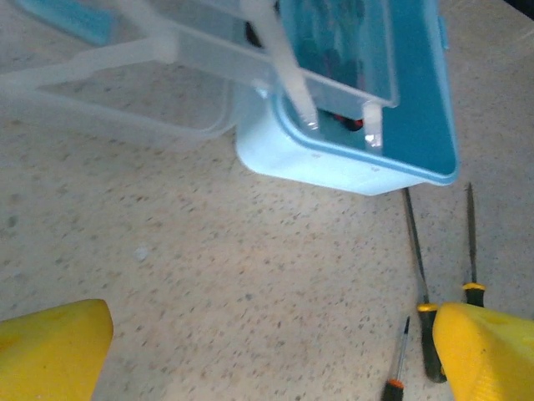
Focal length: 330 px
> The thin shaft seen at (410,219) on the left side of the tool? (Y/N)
N
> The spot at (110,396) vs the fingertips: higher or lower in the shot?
lower
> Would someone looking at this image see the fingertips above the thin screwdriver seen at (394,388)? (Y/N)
Y
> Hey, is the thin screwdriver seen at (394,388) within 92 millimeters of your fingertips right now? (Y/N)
N
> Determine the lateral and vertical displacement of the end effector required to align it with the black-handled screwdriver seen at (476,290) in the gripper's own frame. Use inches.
right: 7.6 inches and down: 5.6 inches
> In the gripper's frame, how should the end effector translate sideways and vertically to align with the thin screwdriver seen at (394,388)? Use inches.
right: 3.6 inches and down: 6.3 inches
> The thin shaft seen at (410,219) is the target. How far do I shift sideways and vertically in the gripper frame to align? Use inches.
right: 5.0 inches and down: 3.1 inches
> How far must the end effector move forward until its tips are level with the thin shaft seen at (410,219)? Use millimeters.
around 192 millimeters
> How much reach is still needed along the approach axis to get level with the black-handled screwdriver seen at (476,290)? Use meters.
around 0.168 meters
